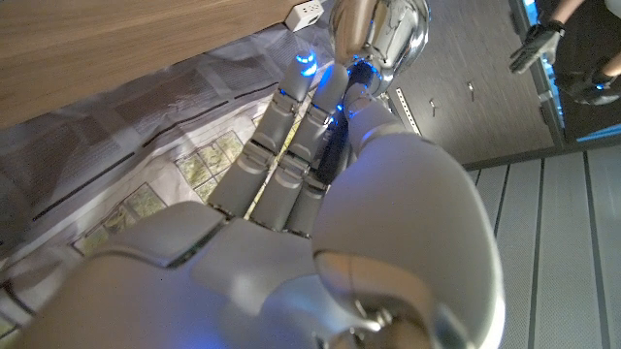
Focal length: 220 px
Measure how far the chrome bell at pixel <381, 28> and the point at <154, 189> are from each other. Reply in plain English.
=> I get 511 millimetres.
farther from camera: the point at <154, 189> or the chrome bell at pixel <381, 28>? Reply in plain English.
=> That would be the point at <154, 189>.
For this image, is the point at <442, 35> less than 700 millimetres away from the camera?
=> nope
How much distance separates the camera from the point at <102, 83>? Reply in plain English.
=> Maybe 460 millimetres.
